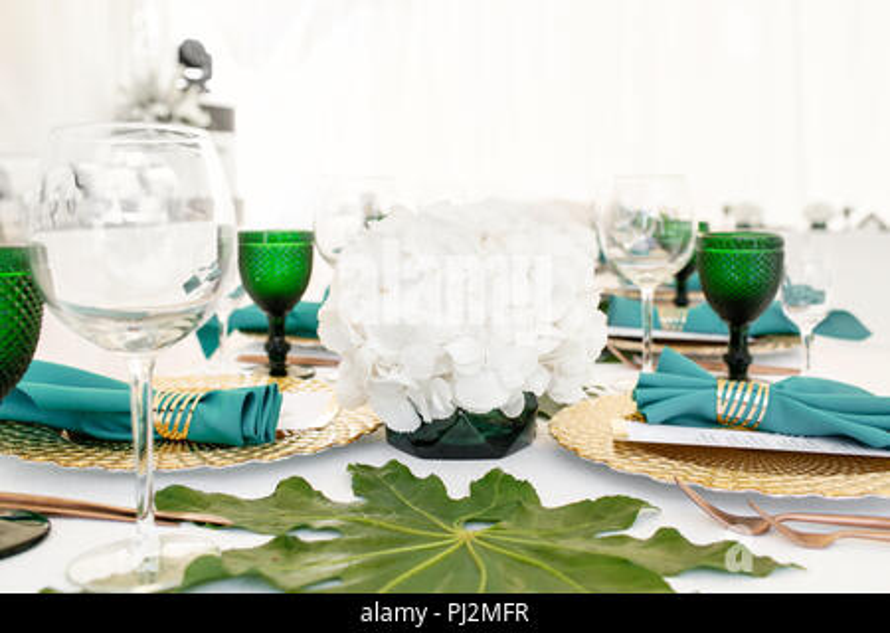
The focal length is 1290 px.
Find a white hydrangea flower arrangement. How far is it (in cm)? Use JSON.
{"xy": [463, 313], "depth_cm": 87.5}
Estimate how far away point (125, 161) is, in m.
0.714
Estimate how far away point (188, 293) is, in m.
0.730
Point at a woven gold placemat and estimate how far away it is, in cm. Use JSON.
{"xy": [711, 347], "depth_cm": 128.2}
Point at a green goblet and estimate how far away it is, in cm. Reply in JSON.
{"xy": [275, 283], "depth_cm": 118.2}
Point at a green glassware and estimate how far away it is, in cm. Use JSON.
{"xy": [469, 434], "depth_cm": 90.7}
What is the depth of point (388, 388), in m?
0.892
